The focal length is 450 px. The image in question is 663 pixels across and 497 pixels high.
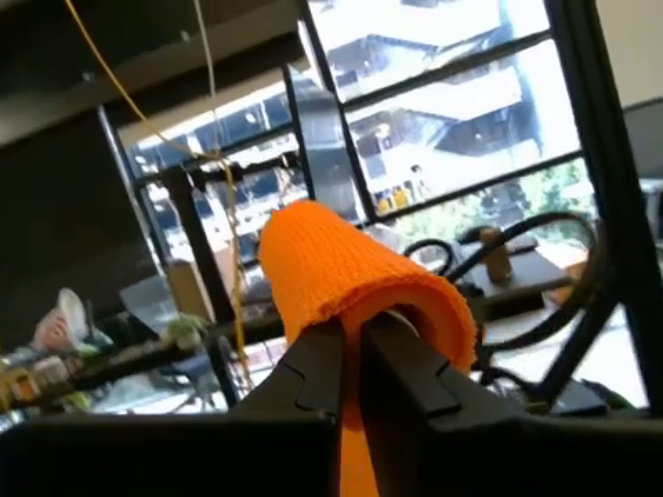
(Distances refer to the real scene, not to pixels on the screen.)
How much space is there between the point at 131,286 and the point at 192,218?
2638 millimetres

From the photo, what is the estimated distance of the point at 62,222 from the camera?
338.4cm

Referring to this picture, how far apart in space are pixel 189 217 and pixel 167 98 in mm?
2715

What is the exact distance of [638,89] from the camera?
2.495 metres

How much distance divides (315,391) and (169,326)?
210.0 centimetres

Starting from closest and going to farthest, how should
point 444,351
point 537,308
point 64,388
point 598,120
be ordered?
point 444,351, point 598,120, point 537,308, point 64,388

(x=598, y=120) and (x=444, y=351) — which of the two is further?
(x=598, y=120)

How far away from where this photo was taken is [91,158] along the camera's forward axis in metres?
3.352

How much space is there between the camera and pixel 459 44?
322.7 centimetres

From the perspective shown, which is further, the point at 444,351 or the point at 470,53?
the point at 470,53

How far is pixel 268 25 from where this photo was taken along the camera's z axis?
318.6cm

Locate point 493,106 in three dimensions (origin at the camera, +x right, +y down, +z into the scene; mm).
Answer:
(1182, -1037, 3369)

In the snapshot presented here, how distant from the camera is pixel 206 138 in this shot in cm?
341.0

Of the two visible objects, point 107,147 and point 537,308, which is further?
point 107,147

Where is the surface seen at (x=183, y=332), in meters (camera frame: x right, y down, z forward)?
(-0.668, 0.376, 1.960)

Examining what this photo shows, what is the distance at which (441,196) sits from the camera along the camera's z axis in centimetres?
347.8

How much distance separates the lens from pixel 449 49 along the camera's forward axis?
127.73 inches

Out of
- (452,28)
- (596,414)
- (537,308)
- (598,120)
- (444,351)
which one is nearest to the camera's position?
(444,351)

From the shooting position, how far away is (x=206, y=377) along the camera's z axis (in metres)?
3.121

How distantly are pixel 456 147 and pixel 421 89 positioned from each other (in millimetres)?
502

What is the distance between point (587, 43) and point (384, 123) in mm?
3045

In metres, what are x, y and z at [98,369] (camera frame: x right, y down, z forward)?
(-1.106, 0.575, 2.032)

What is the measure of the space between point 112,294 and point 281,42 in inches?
92.60
